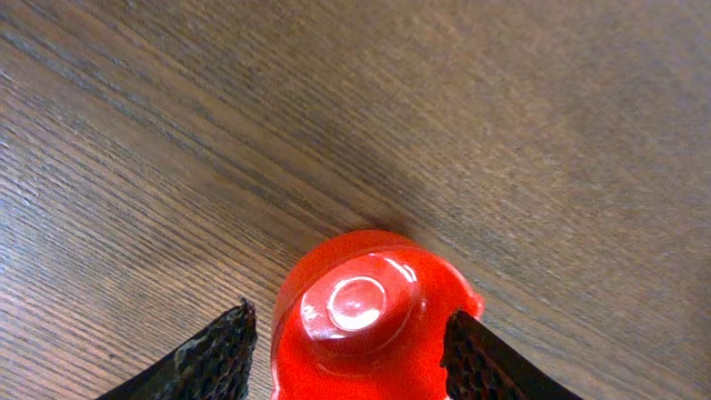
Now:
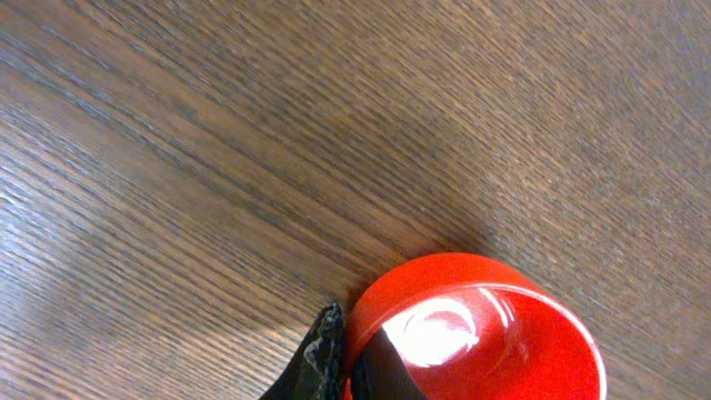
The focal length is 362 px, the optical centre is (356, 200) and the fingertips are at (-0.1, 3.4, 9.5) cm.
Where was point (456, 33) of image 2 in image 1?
[425, 46]
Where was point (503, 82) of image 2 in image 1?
[467, 86]
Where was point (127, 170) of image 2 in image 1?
[155, 160]
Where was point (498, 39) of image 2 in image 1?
[461, 50]
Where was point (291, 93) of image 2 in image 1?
[290, 97]
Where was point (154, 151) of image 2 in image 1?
[178, 144]
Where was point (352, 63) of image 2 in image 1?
[340, 72]
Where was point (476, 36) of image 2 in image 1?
[443, 48]
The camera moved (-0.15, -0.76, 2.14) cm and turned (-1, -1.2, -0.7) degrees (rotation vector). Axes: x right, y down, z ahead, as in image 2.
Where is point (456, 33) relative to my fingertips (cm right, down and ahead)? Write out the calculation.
In image 1: (425, 46)
Lens distortion: small
Without the rotation = (425, 46) rotated by (1, 1.2, 0.7) degrees = (435, 39)
Disparity in x = 435 - 456 = -21 px
Pixels from centre = 435 - 356 = 79 px
Depth = (focal length × move right - pixels from centre × move ahead) / disparity = (362 × (-0.15) - 79 × 2.14) / (-21) = (-54.3 - 169.06) / (-21) = -223.36 / (-21) = 10.6 cm
Right of the camera = (x - centre x) × depth / focal length = (456 - 356) × 10.6 / 362 = 2.9 cm
Down from the camera = (y - centre y) × depth / focal length = (33 - 200) × 10.6 / 362 = -4.9 cm
Offset = (right, down, depth) - fingertips = (2.9, -4.9, 10.6) - (-0.1, 3.4, 9.5) = (3.0, -8.3, 1.1) cm
If I closed now, would that point be between the fingertips? no
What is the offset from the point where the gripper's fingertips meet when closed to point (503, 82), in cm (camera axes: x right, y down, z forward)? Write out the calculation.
In image 1: (467, 86)
Lens distortion: small
Without the rotation = (467, 86) rotated by (1, 1.2, 0.7) degrees = (477, 80)
Disparity in x = 477 - 503 = -26 px
Pixels from centre = 477 - 356 = 121 px
Depth = (focal length × move right - pixels from centre × move ahead) / disparity = (362 × (-0.15) - 121 × 2.14) / (-26) = (-54.3 - 258.94) / (-26) = -313.24 / (-26) = 12.0 cm
Right of the camera = (x - centre x) × depth / focal length = (503 - 356) × 12.0 / 362 = 4.9 cm
Down from the camera = (y - centre y) × depth / focal length = (82 - 200) × 12.0 / 362 = -3.9 cm
Offset = (right, down, depth) - fingertips = (4.9, -3.9, 12.0) - (-0.1, 3.4, 9.5) = (5.0, -7.3, 2.5) cm
If I closed now, would that point be between the fingertips? no
